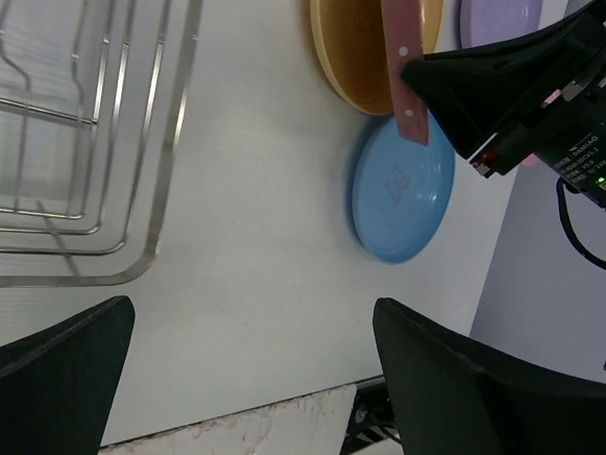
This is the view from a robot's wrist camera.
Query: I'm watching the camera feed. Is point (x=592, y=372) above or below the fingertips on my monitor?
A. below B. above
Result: A
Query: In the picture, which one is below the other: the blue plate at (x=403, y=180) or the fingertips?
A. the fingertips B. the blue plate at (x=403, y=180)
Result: A
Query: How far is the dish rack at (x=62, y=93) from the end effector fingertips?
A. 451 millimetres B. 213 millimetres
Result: B
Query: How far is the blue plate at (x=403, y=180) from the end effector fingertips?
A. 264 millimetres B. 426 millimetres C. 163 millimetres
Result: B
